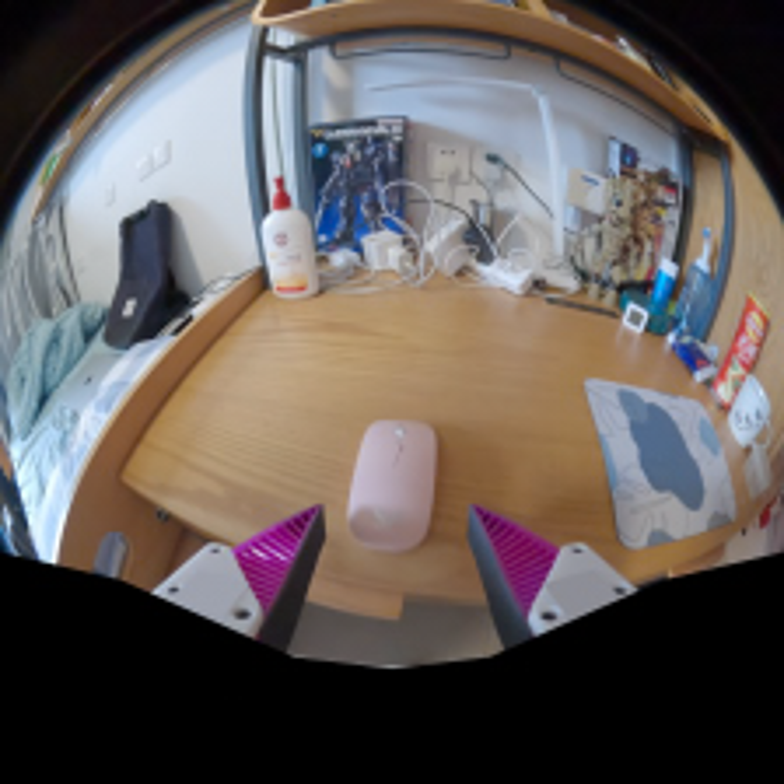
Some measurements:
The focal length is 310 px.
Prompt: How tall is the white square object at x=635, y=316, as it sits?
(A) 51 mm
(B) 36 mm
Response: B

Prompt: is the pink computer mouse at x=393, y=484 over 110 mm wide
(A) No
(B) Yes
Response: A

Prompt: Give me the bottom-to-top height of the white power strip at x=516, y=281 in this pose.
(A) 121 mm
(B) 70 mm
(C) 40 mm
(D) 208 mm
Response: C

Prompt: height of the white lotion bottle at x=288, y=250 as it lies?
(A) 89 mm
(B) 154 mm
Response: B

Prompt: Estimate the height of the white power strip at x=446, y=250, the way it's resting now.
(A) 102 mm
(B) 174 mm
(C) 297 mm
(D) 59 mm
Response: A

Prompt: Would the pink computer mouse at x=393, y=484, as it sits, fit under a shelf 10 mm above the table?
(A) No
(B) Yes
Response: A

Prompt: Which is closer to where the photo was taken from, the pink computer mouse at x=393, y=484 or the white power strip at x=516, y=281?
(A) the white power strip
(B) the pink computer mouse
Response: B

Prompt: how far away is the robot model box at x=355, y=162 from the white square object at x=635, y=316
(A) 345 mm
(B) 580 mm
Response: B

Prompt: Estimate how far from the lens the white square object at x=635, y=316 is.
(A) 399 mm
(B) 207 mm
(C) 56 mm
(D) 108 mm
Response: A

